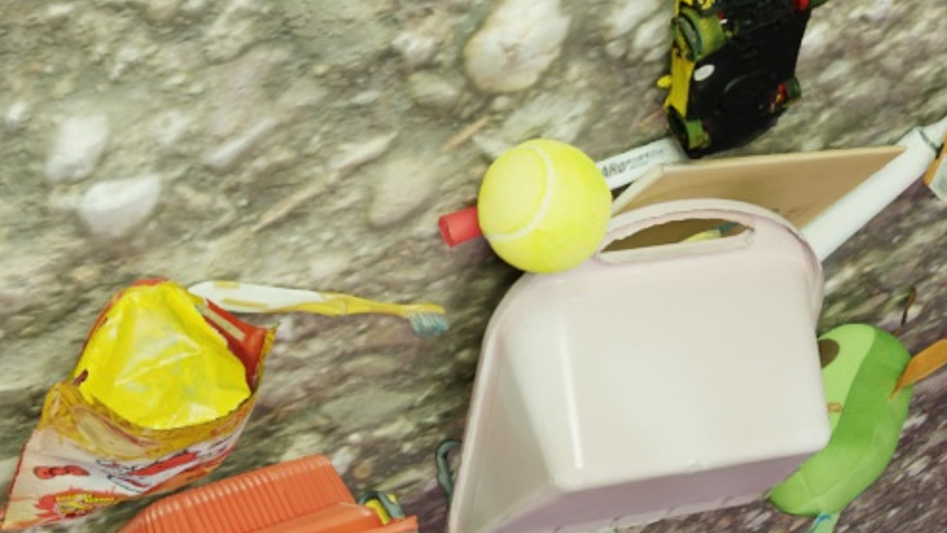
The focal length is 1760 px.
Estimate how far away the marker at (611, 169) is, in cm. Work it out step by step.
Edge pixels: (438, 235), (679, 151)
Physical size parallel to the image plane ~ 13.2 cm
Apparent size = sqrt((679 - 438)**2 + (235 - 151)**2) = 255 px
Distance = focal length * physical size / apparent size = 1760 * 13.2 / 255 = 91.1 cm
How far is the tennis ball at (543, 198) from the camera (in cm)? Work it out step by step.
Edge pixels: (475, 207), (612, 206)
Physical size parallel to the image plane ~ 6.7 cm
Apparent size = sqrt((612 - 475)**2 + (207 - 206)**2) = 137 px
Distance = focal length * physical size / apparent size = 1760 * 6.7 / 137 = 86.1 cm
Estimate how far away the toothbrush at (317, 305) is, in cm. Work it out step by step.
Edge pixels: (190, 291), (448, 321)
Physical size parallel to the image plane ~ 13.2 cm
Apparent size = sqrt((448 - 190)**2 + (321 - 291)**2) = 260 px
Distance = focal length * physical size / apparent size = 1760 * 13.2 / 260 = 89.4 cm
